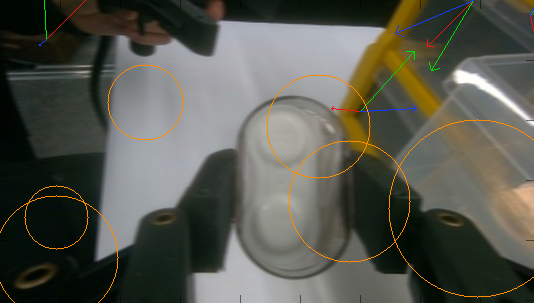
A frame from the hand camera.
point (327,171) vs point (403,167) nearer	point (327,171)
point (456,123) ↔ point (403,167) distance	4.4 cm
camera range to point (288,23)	51.2 cm
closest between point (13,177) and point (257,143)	point (257,143)
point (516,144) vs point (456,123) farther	point (456,123)
